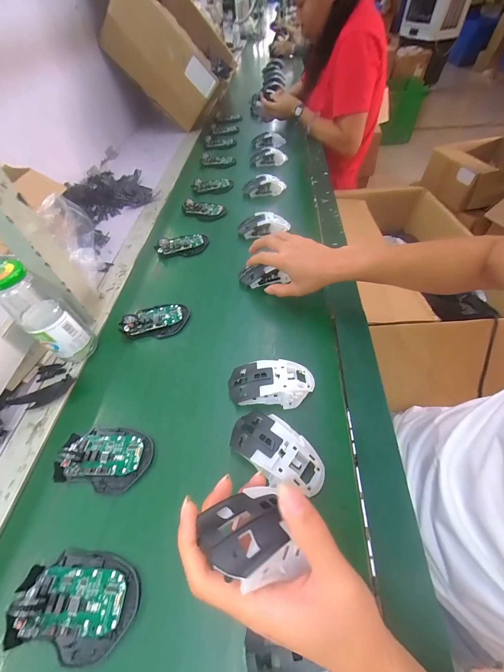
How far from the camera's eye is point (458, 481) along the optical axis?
1.028 feet

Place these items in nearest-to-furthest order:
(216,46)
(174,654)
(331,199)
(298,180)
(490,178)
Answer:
(174,654) < (331,199) < (298,180) < (216,46) < (490,178)

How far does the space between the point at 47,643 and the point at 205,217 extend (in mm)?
703

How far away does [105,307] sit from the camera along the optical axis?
49.4 cm

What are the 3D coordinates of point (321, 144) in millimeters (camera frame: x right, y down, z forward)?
(235, -649, 899)

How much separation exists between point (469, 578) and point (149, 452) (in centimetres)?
39.6

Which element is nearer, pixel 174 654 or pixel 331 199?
pixel 174 654

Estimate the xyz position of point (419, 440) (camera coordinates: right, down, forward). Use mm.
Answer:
(261, 162, 412)

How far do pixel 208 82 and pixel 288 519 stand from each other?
1208mm

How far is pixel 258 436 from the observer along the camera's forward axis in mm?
304

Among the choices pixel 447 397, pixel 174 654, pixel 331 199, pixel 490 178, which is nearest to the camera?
pixel 174 654

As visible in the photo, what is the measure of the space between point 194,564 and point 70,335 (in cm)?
34.2

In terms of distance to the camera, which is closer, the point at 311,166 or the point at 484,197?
the point at 311,166

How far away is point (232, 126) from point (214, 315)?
855 mm

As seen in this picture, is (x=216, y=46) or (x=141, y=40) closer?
(x=141, y=40)

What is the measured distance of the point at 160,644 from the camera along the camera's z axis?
24.0 cm

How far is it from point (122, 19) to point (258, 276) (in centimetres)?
91.8

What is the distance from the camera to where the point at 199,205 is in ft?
2.225

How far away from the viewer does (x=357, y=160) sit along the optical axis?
1021mm

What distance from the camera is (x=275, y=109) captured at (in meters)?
0.917

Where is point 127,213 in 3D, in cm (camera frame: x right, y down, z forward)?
(-32.7, -32.3, 69.9)

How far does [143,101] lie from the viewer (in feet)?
3.177

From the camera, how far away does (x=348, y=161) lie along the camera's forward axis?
997 millimetres
